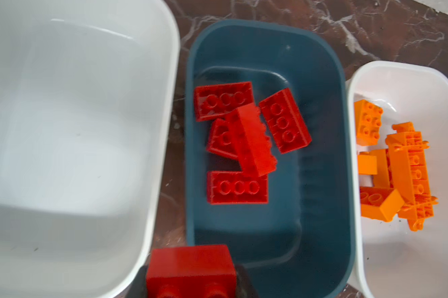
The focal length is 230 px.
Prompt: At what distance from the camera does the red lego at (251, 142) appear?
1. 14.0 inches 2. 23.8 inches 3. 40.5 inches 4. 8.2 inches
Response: 4

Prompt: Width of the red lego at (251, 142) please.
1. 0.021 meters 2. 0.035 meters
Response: 2

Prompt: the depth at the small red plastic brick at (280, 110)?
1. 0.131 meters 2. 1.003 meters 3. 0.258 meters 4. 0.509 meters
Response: 3

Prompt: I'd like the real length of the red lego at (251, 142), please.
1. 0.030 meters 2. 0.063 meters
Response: 2

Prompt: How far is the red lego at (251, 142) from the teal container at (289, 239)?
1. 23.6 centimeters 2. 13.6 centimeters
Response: 2

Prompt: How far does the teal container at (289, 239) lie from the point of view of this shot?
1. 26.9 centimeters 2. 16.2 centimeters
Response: 1

